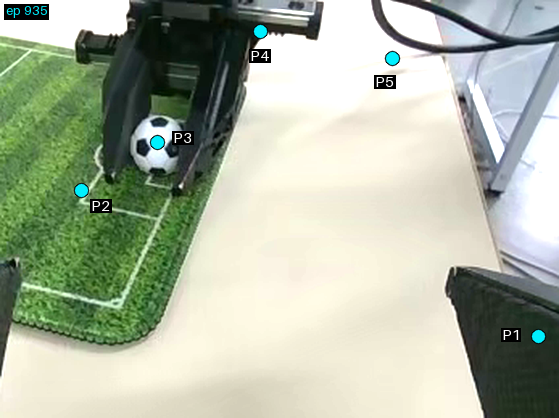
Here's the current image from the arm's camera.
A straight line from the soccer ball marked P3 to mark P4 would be 2.5 inches long.
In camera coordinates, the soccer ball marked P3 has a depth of 9.4 inches.
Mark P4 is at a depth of 10.2 inches.
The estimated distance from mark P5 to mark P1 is 13.1 inches.
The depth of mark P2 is 8.8 inches.
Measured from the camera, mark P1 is 3.3 inches away.
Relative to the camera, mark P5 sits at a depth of 15.6 inches.
